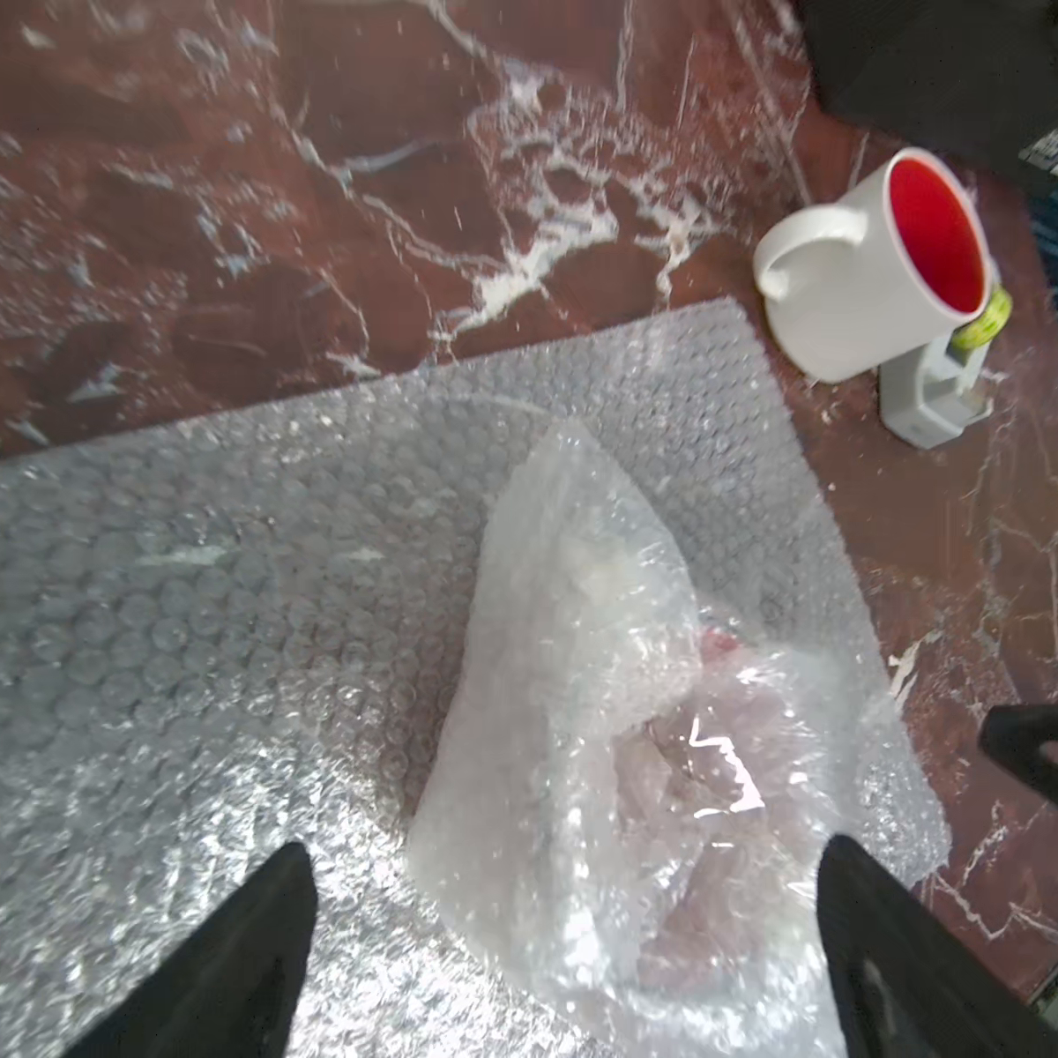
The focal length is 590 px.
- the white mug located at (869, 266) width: 81 mm
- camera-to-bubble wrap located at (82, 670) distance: 170 mm
